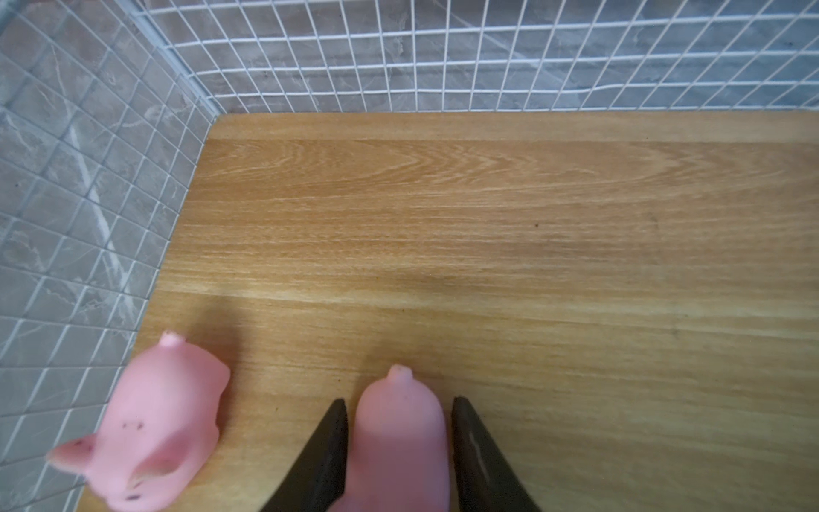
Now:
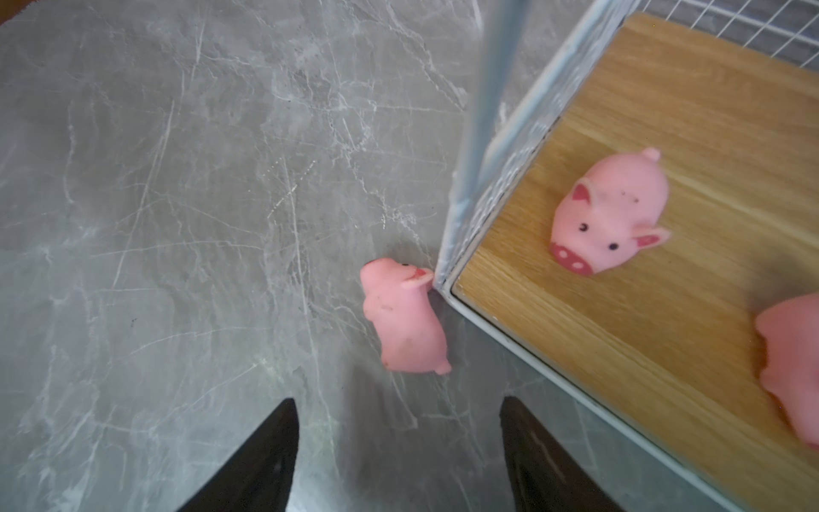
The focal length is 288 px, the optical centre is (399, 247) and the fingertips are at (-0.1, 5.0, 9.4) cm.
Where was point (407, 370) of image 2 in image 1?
out of view
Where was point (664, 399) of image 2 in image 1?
out of view
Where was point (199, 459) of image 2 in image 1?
out of view
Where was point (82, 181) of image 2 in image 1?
out of view
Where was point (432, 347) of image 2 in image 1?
out of view
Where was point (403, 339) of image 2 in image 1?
out of view
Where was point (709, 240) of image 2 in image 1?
[310, 357]
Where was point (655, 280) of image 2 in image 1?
[265, 442]
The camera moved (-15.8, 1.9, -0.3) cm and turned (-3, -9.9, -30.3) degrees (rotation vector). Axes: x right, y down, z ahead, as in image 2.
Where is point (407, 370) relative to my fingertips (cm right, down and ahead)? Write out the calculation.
In image 1: out of view, so can't triangulate
Depth by eye ≈ 10.6 cm
Right of the camera ≈ 0.3 cm
Down from the camera ≈ 4.2 cm
Offset = (right, down, depth) − fingertips = (0.3, 4.2, 10.6) − (-0.1, 5.0, 9.4) = (0.4, -0.8, 1.2) cm
Between the fingers? maybe
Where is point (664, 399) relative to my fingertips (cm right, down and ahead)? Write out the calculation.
In image 1: out of view, so can't triangulate
Depth by eye ≈ 10.4 cm
Right of the camera ≈ 9.6 cm
Down from the camera ≈ 5.2 cm
Offset = (right, down, depth) − fingertips = (9.6, 5.2, 10.4) − (-0.1, 5.0, 9.4) = (9.7, 0.2, 1.0) cm
Between the fingers? no
